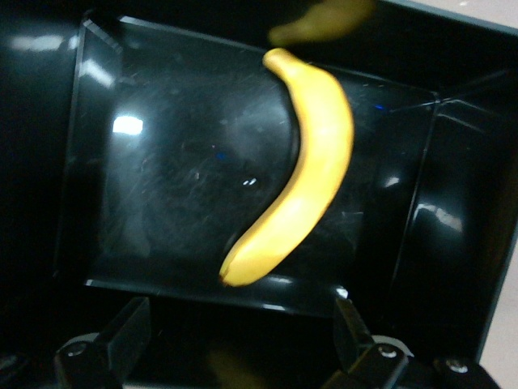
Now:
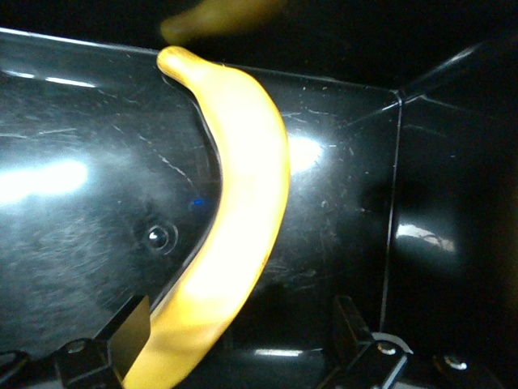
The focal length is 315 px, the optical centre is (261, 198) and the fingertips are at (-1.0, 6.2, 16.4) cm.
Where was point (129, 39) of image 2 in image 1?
[245, 39]
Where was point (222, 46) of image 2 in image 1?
[311, 49]
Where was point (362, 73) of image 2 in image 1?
[412, 77]
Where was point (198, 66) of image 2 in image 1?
[295, 66]
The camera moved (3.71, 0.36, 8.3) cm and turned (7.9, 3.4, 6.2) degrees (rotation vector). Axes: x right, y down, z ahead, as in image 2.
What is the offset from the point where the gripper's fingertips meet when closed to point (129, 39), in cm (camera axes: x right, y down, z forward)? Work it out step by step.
Same point in image 1: (245, 39)
Lens distortion: small
With the camera's turn undone = (245, 39) rotated by (-7.9, -3.4, -6.2) degrees = (214, 93)
Parallax in x = 214 - 129 = 85 px
Pixels from centre = 214 - 261 = -47 px
Depth = (focal length * move right - pixels from centre * move ahead) / parallax = (315 * 3.71 - (-47) * 8.3) / 85 = (1168.65 - (-390.1)) / 85 = 1558.75 / 85 = 18.3 cm
Right of the camera = (x - centre x) * depth / focal length = (129 - 261) * 18.3 / 315 = -7.7 cm
Down from the camera = (y - centre y) * depth / focal length = (39 - 198) * 18.3 / 315 = -9.2 cm
Offset = (right, down, depth) - fingertips = (-7.7, -9.2, 18.3) - (-1.0, 6.2, 16.4) = (-6.7, -15.4, 1.9) cm
Would closing now pinch that exact spot? no
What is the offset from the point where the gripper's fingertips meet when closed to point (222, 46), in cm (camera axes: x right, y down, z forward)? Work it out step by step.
Same point in image 1: (311, 49)
Lens distortion: small
With the camera's turn undone = (311, 49) rotated by (-7.9, -3.4, -6.2) degrees = (277, 97)
Parallax in x = 277 - 222 = 55 px
Pixels from centre = 277 - 261 = 16 px
Depth = (focal length * move right - pixels from centre * move ahead) / parallax = (315 * 3.71 - 16 * 8.3) / 55 = (1168.65 - 132.8) / 55 = 1035.85 / 55 = 18.8 cm
Right of the camera = (x - centre x) * depth / focal length = (222 - 261) * 18.8 / 315 = -2.3 cm
Down from the camera = (y - centre y) * depth / focal length = (46 - 198) * 18.8 / 315 = -9.1 cm
Offset = (right, down, depth) - fingertips = (-2.3, -9.1, 18.8) - (-1.0, 6.2, 16.4) = (-1.3, -15.3, 2.4) cm
Would closing now pinch that exact spot? no
